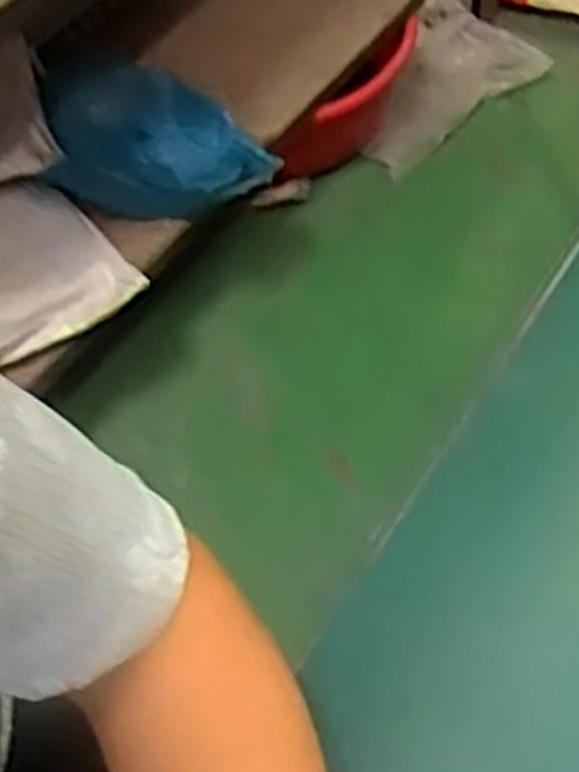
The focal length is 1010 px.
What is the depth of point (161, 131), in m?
1.18
